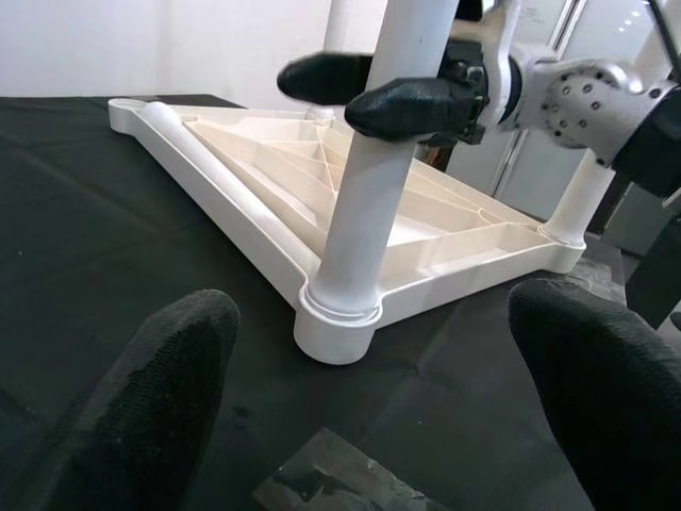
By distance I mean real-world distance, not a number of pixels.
Distance (the spot at pixel (84, 184), the spot at pixel (437, 43)) - 36 cm
3D dist the spot at pixel (70, 150) to the spot at pixel (496, 38) - 45 cm
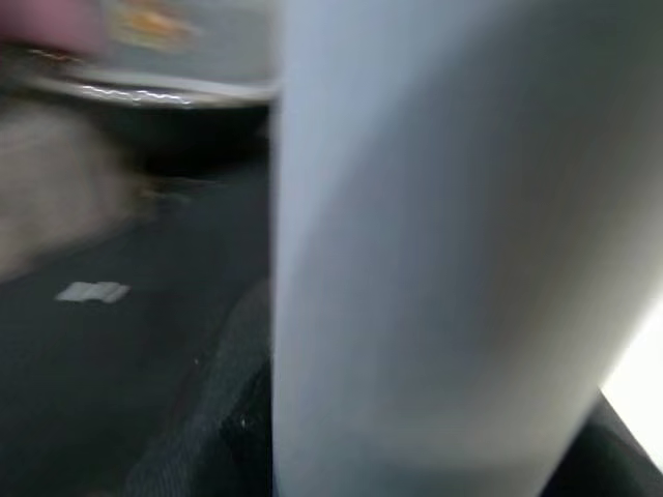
Distance (the spot at pixel (259, 381), the spot at pixel (233, 325)) - 1 cm
3D dist the spot at pixel (483, 335) to the spot at pixel (261, 344) - 3 cm
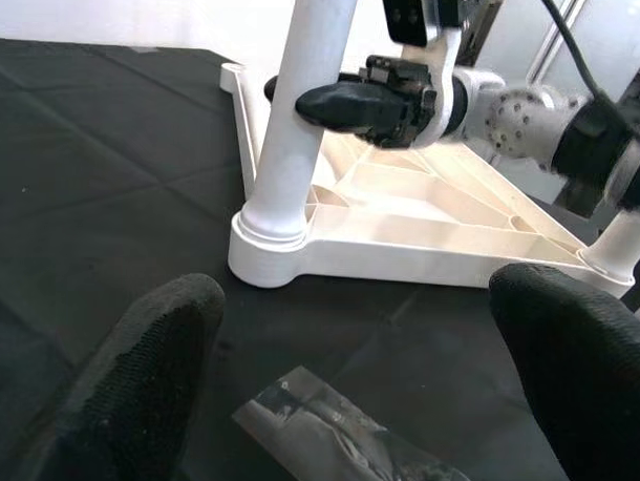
Distance (the spot at pixel (61, 292), the spot at pixel (308, 313)) - 16 cm
3D dist the spot at pixel (141, 55) to the spot at pixel (286, 113) - 67 cm
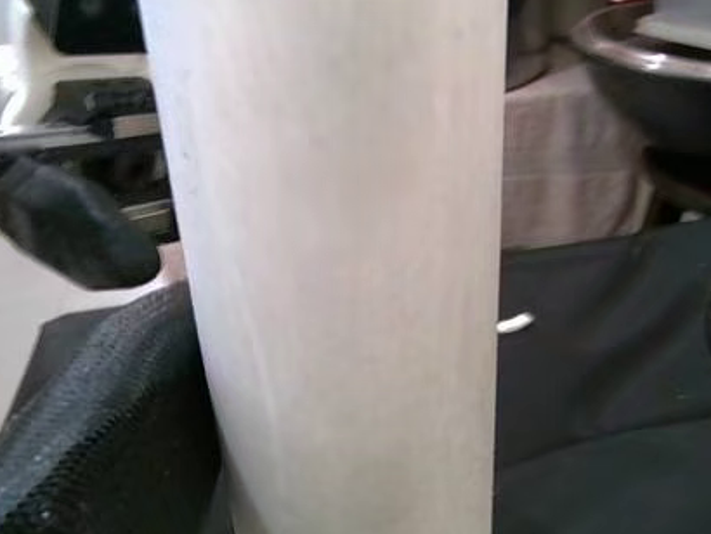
Distance (the spot at pixel (179, 344), the spot at pixel (87, 460)) - 2 cm
3D dist the spot at pixel (541, 455) to the spot at pixel (330, 467) - 24 cm
